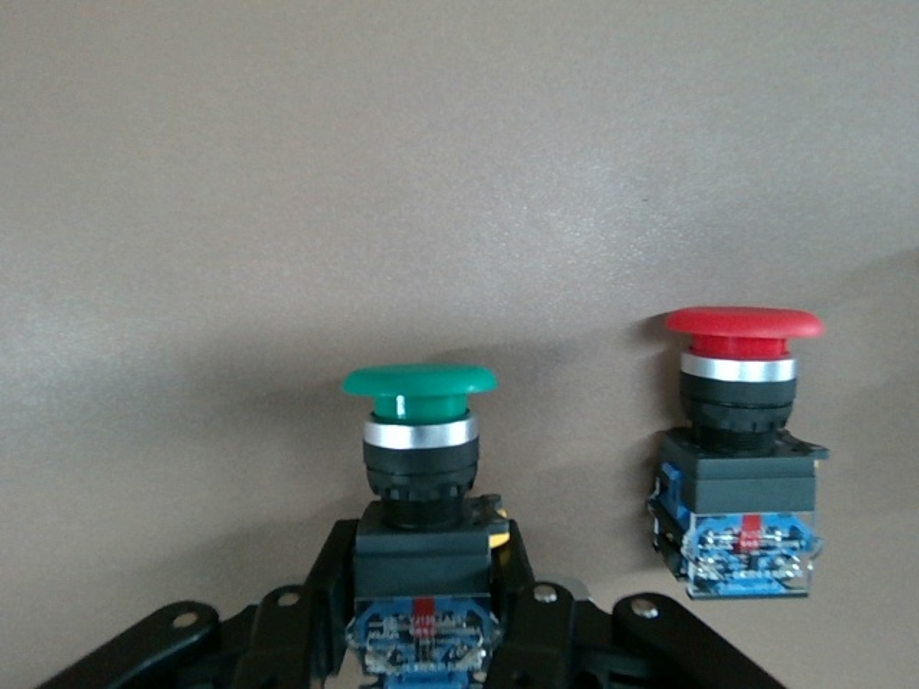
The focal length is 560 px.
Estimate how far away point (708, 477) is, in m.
0.144
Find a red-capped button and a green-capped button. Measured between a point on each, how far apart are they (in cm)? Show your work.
Red-capped button: pixel (741, 333), depth ≈ 13.8 cm
Green-capped button: pixel (412, 394), depth ≈ 13.0 cm
Offset in the image plane ≈ 8.3 cm
Depth offset = 13.8 − 13.0 = 0.8 cm
Distance = √(offset in the image plane² + depth offset²) = √(8.3² + 0.8²) = 8.3 cm
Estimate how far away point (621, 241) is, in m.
0.165
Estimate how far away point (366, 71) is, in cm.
16.0
